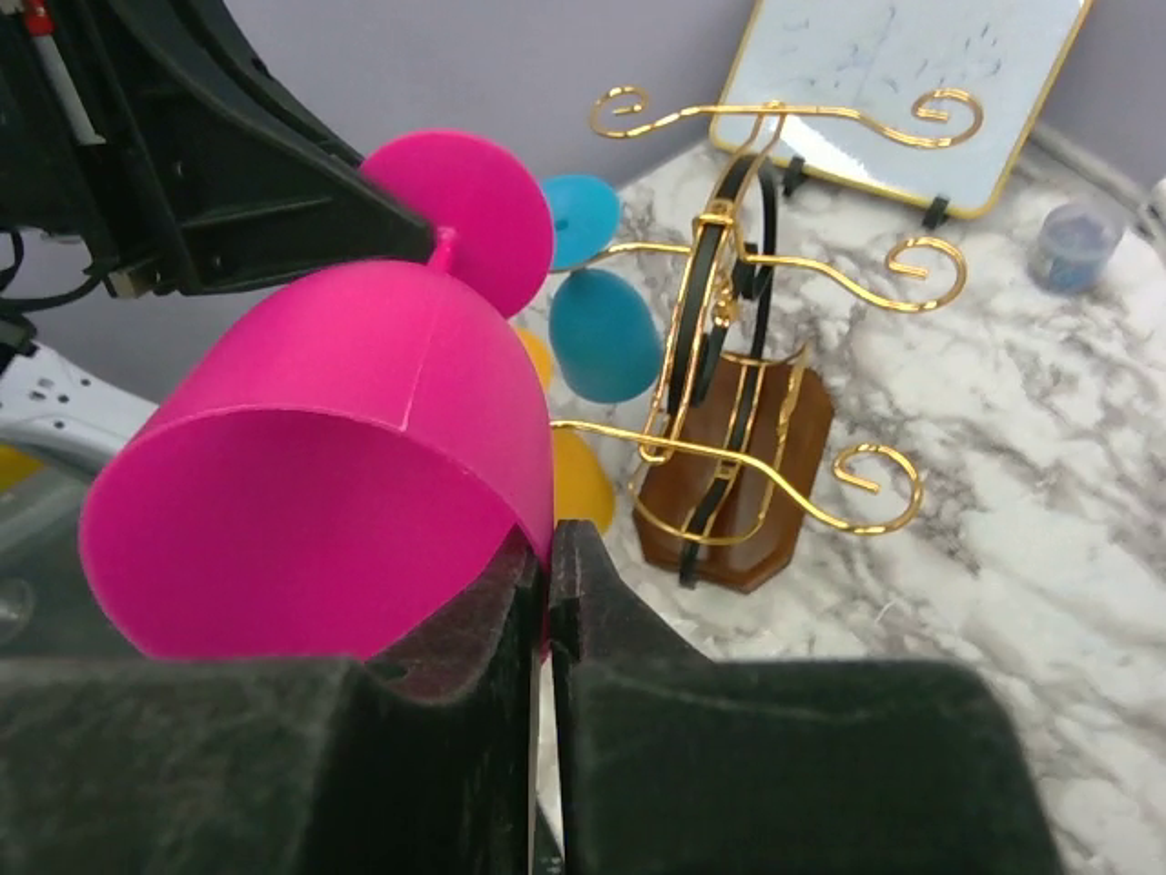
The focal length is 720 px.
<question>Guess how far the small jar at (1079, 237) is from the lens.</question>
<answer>60.2 cm</answer>
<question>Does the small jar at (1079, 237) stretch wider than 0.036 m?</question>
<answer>yes</answer>
